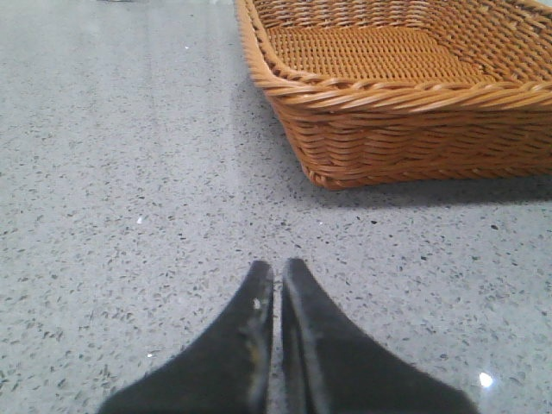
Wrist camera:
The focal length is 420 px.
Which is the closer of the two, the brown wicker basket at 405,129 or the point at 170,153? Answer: brown wicker basket at 405,129
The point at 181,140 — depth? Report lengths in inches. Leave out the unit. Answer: 10.6
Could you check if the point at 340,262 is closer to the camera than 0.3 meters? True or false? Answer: true
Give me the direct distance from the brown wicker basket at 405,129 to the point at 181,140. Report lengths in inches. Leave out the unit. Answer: 5.6
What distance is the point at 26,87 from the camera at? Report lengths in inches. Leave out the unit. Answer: 12.9
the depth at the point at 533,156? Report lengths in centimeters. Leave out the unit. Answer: 22.6
